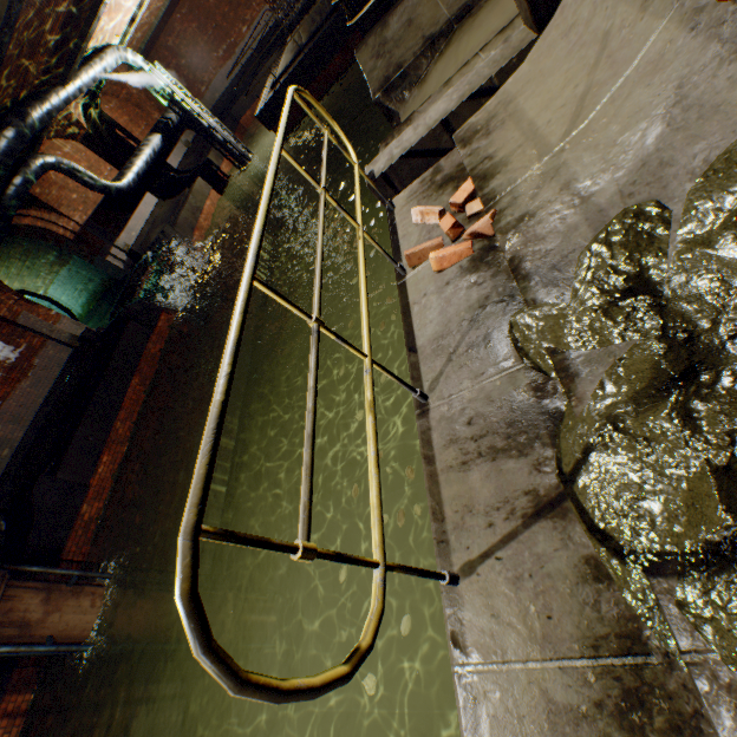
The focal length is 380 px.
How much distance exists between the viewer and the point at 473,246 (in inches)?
107

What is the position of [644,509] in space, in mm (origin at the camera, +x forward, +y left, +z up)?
(1263, -927, -475)

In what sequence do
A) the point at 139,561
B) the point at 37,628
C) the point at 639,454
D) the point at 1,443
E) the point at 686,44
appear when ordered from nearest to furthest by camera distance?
the point at 639,454
the point at 686,44
the point at 37,628
the point at 139,561
the point at 1,443

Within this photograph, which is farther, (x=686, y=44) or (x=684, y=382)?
(x=686, y=44)

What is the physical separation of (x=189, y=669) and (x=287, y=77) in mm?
17710

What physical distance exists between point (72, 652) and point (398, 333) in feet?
32.2

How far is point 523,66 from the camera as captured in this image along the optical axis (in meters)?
2.99

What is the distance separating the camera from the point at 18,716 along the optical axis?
6.81 m

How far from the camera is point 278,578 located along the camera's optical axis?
9691mm

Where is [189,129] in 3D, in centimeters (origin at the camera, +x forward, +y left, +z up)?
(2248, 1060, 1415)

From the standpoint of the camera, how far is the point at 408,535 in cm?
812

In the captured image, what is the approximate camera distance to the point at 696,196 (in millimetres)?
1426

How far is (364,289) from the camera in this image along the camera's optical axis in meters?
2.34

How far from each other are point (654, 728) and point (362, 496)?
8421 mm

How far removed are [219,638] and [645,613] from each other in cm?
951

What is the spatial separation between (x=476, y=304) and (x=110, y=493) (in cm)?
1049

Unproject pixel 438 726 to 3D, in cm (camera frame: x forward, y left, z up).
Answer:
(603, -112, -573)

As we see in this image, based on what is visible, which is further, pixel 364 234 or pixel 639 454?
pixel 364 234

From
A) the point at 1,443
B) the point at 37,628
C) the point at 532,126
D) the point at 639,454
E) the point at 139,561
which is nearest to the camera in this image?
the point at 639,454

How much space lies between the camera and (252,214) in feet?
64.1

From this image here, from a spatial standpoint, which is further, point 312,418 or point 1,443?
point 1,443

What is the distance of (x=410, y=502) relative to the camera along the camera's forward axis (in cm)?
840

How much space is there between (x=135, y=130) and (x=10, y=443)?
16.5m
